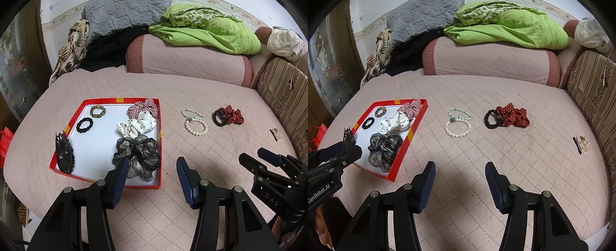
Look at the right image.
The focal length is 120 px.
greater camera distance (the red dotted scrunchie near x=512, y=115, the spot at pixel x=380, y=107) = the spot at pixel x=380, y=107
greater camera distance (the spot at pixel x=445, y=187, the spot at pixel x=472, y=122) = the spot at pixel x=472, y=122
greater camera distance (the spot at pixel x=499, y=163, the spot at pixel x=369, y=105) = the spot at pixel x=369, y=105
